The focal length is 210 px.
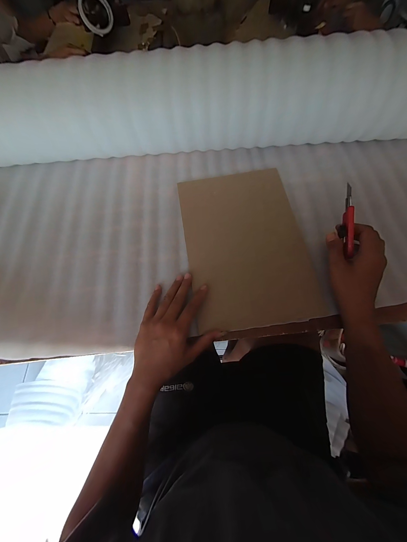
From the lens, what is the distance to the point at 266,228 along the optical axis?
0.425 m

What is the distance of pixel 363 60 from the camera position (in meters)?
0.364

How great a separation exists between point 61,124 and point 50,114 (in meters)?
0.021

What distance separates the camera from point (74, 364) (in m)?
1.081

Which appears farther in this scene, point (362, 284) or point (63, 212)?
point (63, 212)

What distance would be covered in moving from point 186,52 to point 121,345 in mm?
553

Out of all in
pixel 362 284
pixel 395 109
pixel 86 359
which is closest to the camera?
pixel 362 284

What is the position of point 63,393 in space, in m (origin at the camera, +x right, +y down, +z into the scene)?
(-0.736, 0.644, 1.090)

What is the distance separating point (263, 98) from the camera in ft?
1.305

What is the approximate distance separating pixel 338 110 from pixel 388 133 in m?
0.161

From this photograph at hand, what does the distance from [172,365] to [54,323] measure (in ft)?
0.757

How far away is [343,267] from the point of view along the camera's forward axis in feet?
1.097

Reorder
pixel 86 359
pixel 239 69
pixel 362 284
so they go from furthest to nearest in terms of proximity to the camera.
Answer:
1. pixel 86 359
2. pixel 239 69
3. pixel 362 284

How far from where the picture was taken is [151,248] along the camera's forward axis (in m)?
0.428

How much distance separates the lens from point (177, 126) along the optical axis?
420mm

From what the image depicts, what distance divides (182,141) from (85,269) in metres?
0.342

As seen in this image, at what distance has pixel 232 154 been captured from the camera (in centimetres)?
51.4

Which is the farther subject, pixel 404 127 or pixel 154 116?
pixel 404 127

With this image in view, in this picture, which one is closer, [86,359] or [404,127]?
[404,127]

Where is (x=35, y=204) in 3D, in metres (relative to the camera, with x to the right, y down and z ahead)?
(-0.394, -0.157, 0.487)

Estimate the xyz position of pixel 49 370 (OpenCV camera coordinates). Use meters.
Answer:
(-0.820, 0.530, 1.102)

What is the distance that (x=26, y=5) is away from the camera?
1.403 metres

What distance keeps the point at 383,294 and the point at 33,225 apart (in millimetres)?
726
